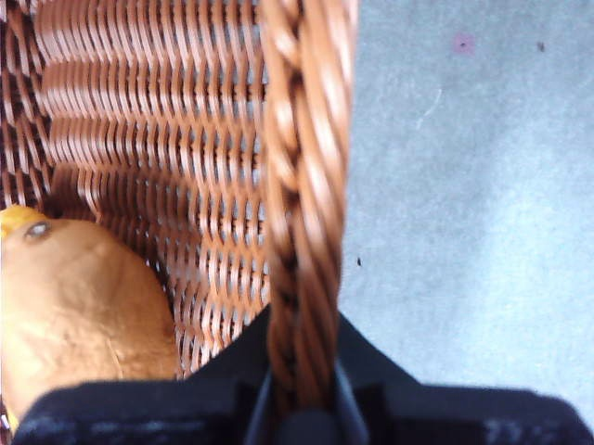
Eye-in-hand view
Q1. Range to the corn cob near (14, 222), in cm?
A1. 17.5

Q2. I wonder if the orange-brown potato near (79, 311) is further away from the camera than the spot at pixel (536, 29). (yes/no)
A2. no

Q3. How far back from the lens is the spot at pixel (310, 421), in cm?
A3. 7.0

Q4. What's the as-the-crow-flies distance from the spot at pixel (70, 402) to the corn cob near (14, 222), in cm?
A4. 15.3

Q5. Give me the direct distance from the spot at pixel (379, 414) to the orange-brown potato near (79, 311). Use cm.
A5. 13.2

